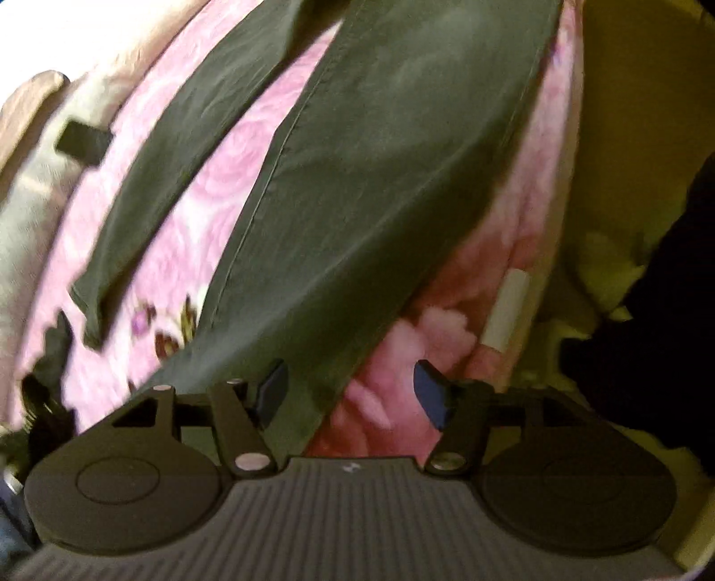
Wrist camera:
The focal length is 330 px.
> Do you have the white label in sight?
yes
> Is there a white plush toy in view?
no
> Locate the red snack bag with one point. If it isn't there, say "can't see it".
can't see it
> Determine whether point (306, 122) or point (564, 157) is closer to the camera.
point (564, 157)
